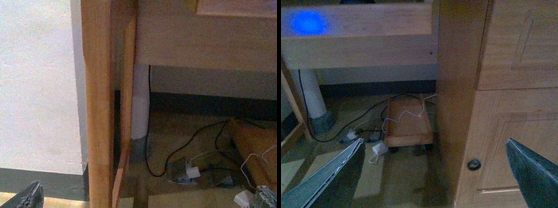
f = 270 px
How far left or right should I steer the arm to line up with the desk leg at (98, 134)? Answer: 4.8 centimeters left
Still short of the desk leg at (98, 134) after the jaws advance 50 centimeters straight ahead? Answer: no
